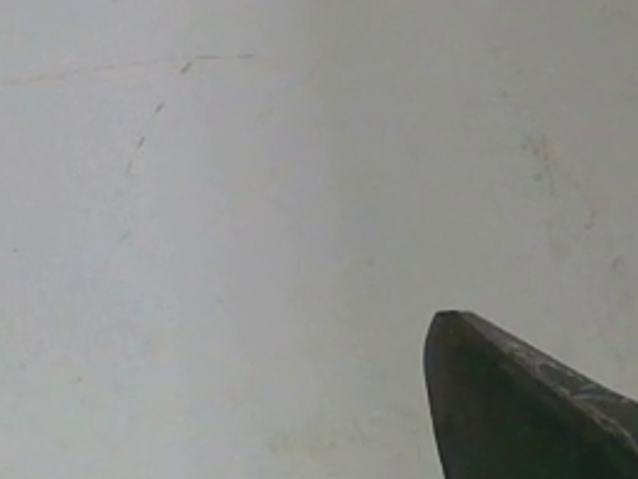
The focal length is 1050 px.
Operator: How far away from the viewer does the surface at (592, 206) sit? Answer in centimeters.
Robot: 41.9 centimeters
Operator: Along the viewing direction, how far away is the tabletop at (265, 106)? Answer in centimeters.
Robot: 39.6 centimeters
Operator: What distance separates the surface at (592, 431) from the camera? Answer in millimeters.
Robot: 103 millimeters
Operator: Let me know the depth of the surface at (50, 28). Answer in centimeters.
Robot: 38.3 centimeters
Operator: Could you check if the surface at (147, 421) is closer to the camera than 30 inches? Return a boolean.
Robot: true
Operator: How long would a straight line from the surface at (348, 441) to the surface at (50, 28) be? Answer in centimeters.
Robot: 18.6 centimeters
